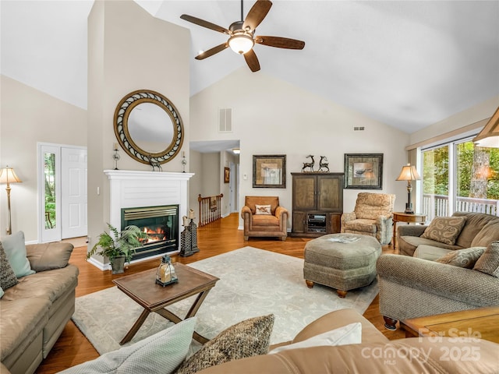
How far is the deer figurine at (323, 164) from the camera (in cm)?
580.9
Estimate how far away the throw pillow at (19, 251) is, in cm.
185.1
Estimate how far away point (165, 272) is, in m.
1.89
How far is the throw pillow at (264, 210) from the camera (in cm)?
557.8
